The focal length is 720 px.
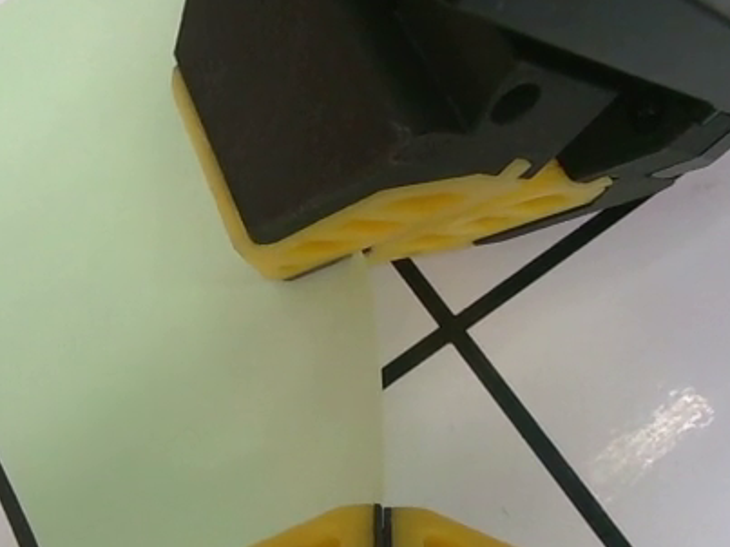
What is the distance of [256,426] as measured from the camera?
0.491ft

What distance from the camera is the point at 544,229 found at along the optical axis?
5.98 inches

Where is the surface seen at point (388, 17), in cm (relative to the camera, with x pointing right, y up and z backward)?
(0.3, 2.9, -8.2)

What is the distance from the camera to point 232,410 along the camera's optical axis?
0.498 ft

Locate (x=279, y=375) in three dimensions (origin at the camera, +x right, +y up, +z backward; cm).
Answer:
(-1.8, -2.2, -15.2)

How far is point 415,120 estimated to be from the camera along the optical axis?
75 millimetres

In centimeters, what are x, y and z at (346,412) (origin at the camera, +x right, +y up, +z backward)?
(-0.4, -2.8, -14.7)

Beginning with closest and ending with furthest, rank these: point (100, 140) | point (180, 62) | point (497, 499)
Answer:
point (180, 62), point (497, 499), point (100, 140)

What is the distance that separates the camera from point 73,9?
19.9cm

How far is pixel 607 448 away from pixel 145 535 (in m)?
0.094

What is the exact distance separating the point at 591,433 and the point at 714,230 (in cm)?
4.9

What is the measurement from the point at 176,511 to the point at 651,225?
4.51 inches

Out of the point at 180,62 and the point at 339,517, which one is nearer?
the point at 339,517

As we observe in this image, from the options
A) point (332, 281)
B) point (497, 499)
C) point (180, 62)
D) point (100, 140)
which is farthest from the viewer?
point (100, 140)

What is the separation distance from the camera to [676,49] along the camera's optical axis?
0.238ft

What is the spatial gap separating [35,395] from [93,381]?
0.57 inches

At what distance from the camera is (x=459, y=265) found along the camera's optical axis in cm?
15.3

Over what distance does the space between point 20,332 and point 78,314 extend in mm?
15

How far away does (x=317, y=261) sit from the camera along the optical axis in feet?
0.409

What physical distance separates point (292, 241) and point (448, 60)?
0.038 m

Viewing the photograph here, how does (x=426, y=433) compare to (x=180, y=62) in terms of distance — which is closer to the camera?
(x=180, y=62)

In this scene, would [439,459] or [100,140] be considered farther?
[100,140]

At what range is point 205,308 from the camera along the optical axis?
16.1cm
